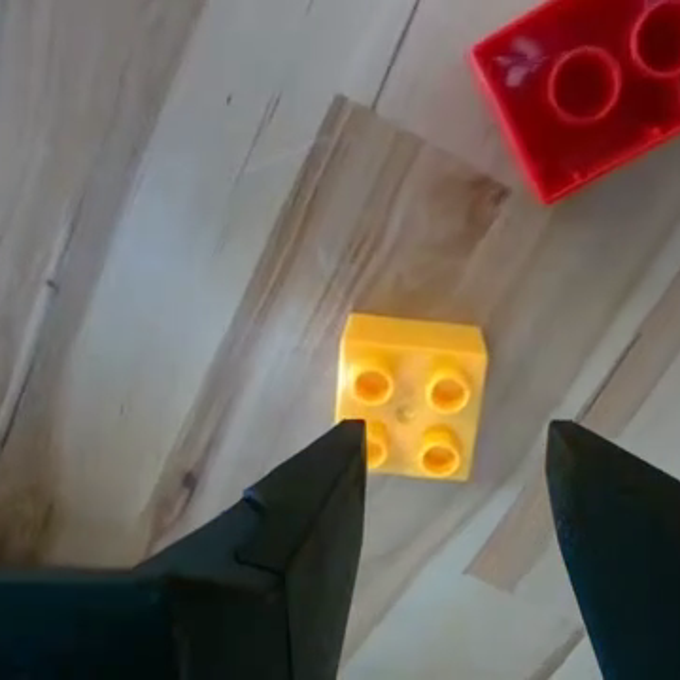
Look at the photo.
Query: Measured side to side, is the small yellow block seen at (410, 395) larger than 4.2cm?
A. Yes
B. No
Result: B. No
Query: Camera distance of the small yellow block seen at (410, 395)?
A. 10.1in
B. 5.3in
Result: B. 5.3in
